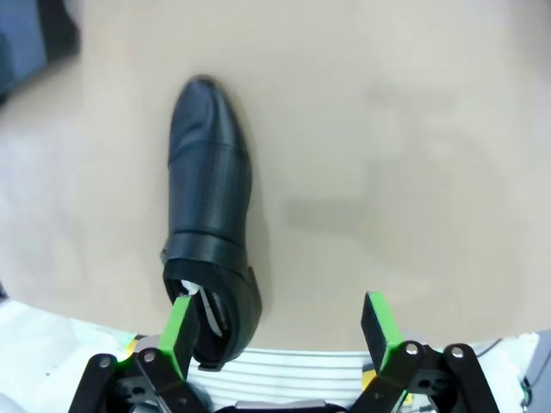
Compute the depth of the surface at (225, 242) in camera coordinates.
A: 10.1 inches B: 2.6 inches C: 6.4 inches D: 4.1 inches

A

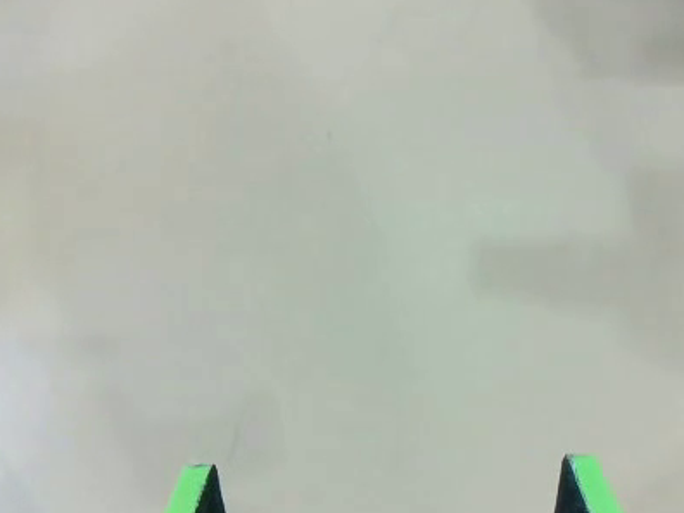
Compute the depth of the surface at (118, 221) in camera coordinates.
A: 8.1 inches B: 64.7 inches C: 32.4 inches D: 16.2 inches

D

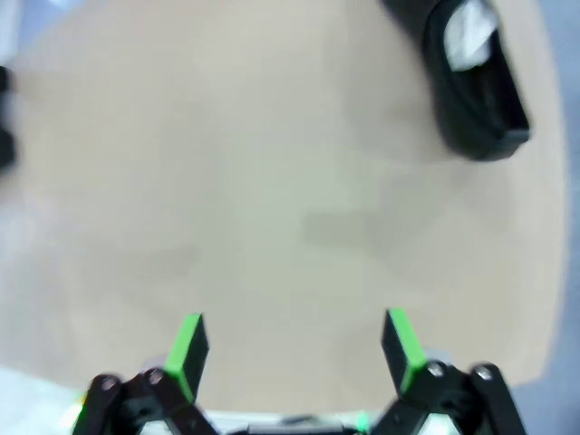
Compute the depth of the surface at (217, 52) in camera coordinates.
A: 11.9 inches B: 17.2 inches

A

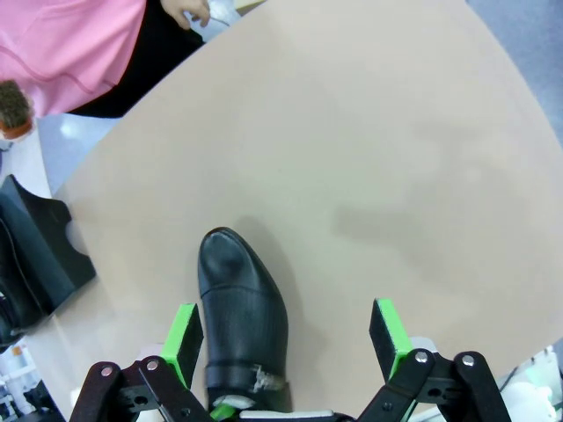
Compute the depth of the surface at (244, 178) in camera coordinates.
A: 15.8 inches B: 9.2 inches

A

